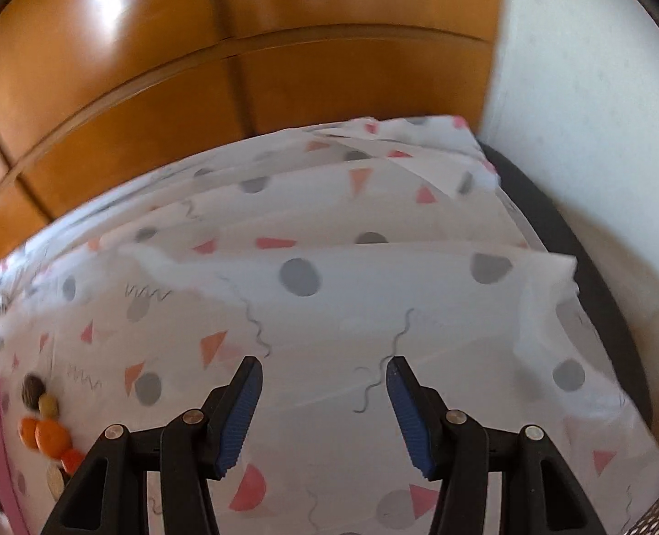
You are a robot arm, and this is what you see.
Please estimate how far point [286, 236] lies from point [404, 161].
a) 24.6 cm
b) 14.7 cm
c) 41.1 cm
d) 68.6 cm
b)
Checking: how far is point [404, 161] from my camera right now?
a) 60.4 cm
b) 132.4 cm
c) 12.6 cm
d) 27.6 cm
d)
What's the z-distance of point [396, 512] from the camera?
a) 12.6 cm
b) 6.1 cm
a)
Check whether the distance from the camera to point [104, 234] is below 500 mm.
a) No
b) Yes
b)
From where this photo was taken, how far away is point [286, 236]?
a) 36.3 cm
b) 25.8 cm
b)
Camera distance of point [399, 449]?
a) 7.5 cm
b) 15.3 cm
b)
